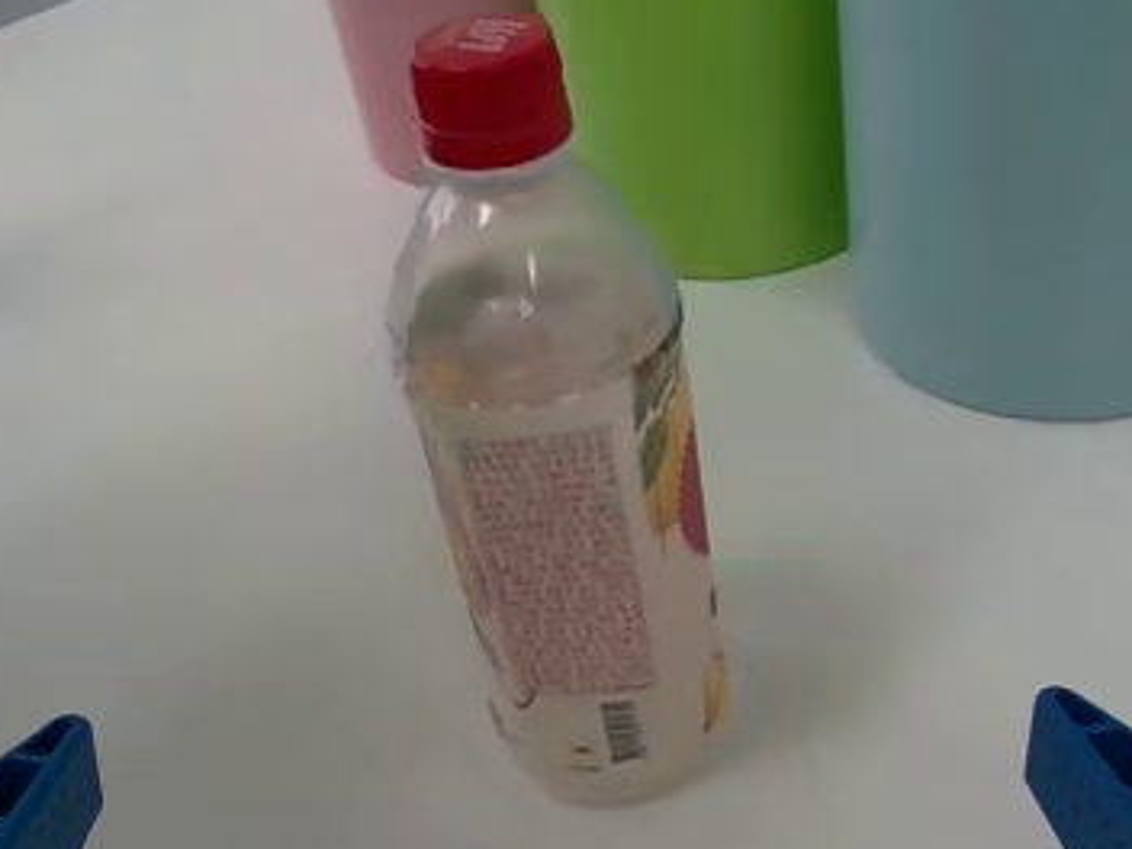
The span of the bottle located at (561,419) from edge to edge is 6.2 cm.
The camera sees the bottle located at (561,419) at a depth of 26.9 cm.
